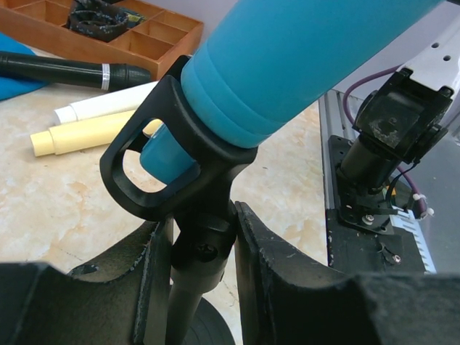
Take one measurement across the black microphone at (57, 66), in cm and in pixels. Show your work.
Physical span ≈ 3.2 cm
Edges: (56, 82), (58, 58)
Span in the image = √((58 - 56)² + (82 - 58)²) = 24 px
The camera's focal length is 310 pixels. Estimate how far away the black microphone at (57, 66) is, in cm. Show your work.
Distance from the camera = focal length · physical span / span in the image = 310 · 3.2 / 24 = 41.3 cm
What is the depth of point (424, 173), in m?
0.52
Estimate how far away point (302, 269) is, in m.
0.08
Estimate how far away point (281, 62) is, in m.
0.07
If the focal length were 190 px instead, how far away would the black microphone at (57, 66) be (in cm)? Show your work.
Distance from the camera = focal length · physical span / span in the image = 190 · 3.2 / 24 = 25.3 cm
